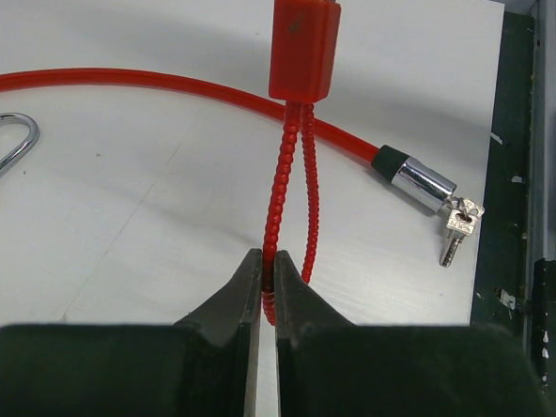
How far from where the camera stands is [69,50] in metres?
0.35

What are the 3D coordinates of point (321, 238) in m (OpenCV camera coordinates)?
(0.031, 0.021, 0.257)

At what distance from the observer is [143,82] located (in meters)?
0.33

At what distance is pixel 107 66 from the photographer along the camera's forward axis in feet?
1.13

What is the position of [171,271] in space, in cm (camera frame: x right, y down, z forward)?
(-7.0, 4.2, 24.0)

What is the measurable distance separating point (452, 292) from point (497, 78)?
10.29 inches

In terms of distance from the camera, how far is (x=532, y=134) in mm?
335

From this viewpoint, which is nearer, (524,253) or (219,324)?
(219,324)

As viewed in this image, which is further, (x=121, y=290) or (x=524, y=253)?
(x=524, y=253)

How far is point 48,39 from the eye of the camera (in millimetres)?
363

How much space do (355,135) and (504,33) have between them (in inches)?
10.54

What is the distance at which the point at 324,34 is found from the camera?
4.31 inches

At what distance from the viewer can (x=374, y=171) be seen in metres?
0.29

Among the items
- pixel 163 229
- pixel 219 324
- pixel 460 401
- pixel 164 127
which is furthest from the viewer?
pixel 164 127

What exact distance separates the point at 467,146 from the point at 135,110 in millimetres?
285

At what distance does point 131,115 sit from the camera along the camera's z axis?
312 mm

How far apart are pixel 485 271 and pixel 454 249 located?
41 millimetres

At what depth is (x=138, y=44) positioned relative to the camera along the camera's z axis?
1.189 ft

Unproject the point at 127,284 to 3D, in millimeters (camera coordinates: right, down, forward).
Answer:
(-98, 49, 235)

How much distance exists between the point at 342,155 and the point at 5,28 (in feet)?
1.20

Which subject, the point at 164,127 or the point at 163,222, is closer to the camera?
the point at 163,222

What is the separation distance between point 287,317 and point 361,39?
0.37 m

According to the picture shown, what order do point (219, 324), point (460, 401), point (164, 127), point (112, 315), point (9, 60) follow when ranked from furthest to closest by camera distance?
point (9, 60) > point (164, 127) > point (112, 315) > point (219, 324) > point (460, 401)
